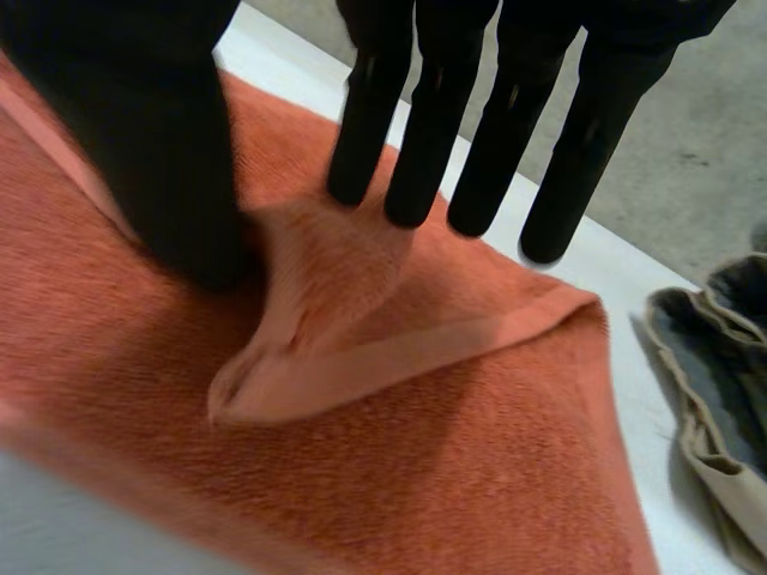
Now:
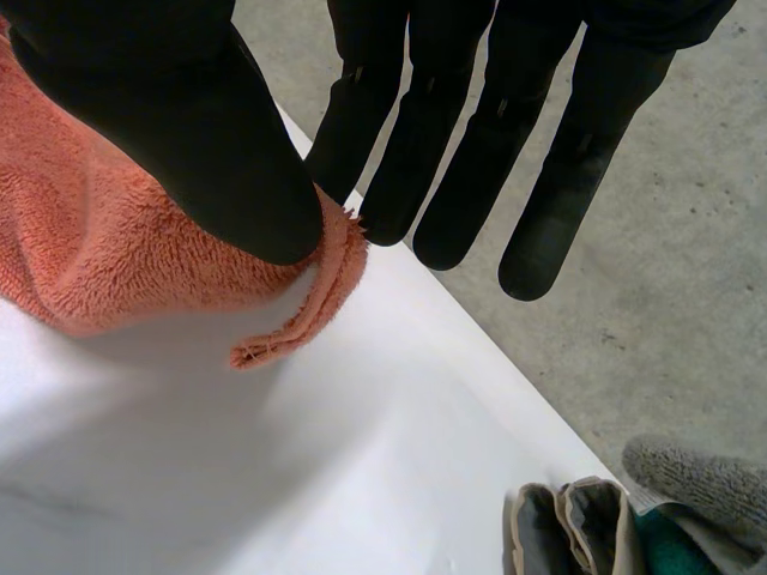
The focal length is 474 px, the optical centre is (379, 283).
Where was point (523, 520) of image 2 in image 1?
[659, 326]
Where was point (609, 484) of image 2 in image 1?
[753, 257]
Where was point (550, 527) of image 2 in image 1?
[687, 329]
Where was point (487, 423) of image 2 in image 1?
[585, 260]
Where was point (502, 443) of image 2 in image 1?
[607, 276]
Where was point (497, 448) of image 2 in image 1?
[604, 280]
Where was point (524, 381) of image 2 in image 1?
[604, 229]
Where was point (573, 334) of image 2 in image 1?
[646, 166]
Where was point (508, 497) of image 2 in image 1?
[633, 316]
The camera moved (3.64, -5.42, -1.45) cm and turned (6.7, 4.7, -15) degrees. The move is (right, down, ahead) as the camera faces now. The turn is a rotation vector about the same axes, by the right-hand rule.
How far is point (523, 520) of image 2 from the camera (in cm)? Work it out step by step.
Match in image 1: (659, 326)
Lens distortion: small
Corrected for the turn = (659, 326) rotated by (-6.7, -4.7, 15) degrees = (589, 445)
Disparity in y = 445 - 520 = -75 px
Pixels from centre = 445 - 283 = 162 px
Depth = (focal length * move down - pixels from centre * move ahead) / disparity = (474 * (-5.42) - 162 * (-1.45)) / (-75) = (-2569.08 - (-234.9)) / (-75) = -2334.18 / (-75) = 31.1 cm
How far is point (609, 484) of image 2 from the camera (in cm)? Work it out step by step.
Match in image 1: (753, 257)
Lens distortion: small
Corrected for the turn = (753, 257) rotated by (-6.7, -4.7, 15) degrees = (685, 400)
Disparity in y = 400 - 484 = -84 px
Pixels from centre = 400 - 283 = 117 px
Depth = (focal length * move down - pixels from centre * move ahead) / disparity = (474 * (-5.42) - 117 * (-1.45)) / (-84) = (-2569.08 - (-169.65)) / (-84) = -2399.43 / (-84) = 28.6 cm
